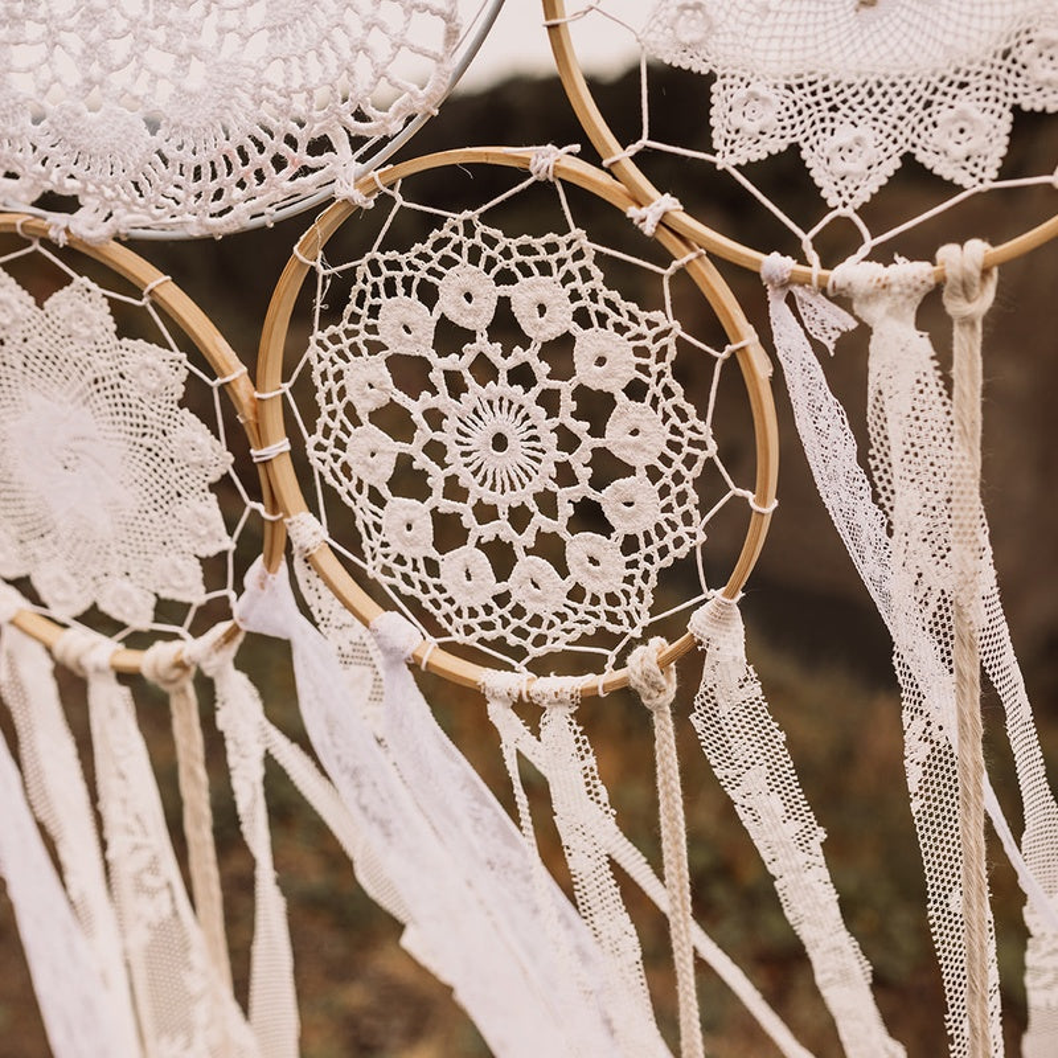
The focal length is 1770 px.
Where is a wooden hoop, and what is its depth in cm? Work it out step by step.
Location: (610, 195)
Endpoints: (261, 373), (773, 413)
Size in pixels = √((773 − 261)² + (413 − 373)²) = 514 px
Real size ≈ 19.5 cm
Distance from the camera = focal length × real size ÷ size in pixels = 1770 × 19.5 ÷ 514 = 67.1 cm
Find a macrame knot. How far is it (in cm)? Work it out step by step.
Location: (967, 279)
Endpoints: (963, 245), (971, 319)
Size in pixels = √((971 − 963)² + (319 − 245)²) = 74 px
Real size ≈ 2.6 cm
Distance from the camera = focal length × real size ÷ size in pixels = 1770 × 2.6 ÷ 74 = 62.2 cm
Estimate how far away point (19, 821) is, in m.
0.788
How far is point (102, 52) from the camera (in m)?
0.666
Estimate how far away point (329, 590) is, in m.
0.736
